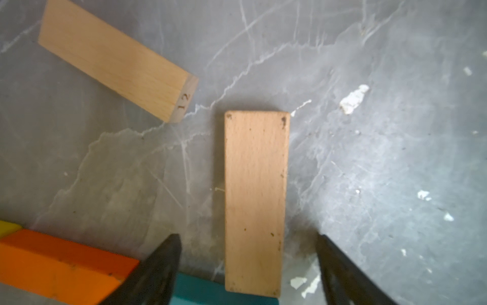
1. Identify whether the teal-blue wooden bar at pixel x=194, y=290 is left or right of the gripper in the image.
left
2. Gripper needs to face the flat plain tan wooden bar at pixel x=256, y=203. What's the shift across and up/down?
right: 0.5 cm and up: 2.7 cm
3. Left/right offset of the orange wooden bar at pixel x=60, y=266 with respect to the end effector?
left: 11.1 cm
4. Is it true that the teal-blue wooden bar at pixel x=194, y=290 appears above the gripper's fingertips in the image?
no
